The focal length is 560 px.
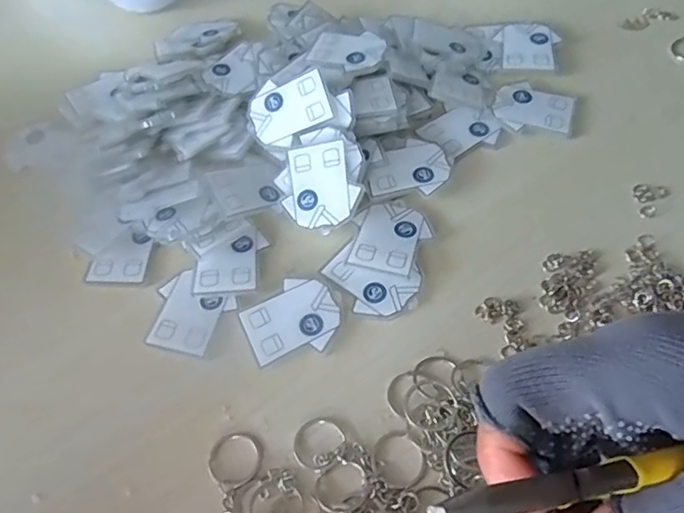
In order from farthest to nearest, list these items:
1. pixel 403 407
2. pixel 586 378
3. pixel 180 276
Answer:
pixel 180 276
pixel 403 407
pixel 586 378

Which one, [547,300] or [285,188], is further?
[285,188]

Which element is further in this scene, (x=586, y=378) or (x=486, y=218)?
(x=486, y=218)

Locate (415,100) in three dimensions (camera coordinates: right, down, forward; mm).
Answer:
(49, -103, 370)

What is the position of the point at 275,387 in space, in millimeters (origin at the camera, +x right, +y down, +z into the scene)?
(-33, 66, 281)

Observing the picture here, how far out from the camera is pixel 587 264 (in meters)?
0.300

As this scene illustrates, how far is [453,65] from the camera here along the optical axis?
0.376m

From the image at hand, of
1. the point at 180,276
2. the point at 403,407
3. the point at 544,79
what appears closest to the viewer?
the point at 403,407

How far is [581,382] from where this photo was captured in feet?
0.475

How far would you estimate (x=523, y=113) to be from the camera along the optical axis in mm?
359

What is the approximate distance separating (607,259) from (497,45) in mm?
182

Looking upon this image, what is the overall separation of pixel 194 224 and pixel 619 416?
0.240m

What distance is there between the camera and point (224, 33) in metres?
0.423

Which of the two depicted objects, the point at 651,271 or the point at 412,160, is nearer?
the point at 651,271

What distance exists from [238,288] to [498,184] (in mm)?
164

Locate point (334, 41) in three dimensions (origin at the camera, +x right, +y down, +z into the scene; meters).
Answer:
(-0.005, -0.145, 0.379)

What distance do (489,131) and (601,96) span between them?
0.080m

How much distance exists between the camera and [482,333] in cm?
28.7

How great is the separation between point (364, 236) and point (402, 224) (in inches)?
0.92

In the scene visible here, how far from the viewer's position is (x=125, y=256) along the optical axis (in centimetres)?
33.0

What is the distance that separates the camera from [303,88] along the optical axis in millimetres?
342

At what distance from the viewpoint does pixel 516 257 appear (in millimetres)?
309

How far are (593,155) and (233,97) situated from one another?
0.234 metres
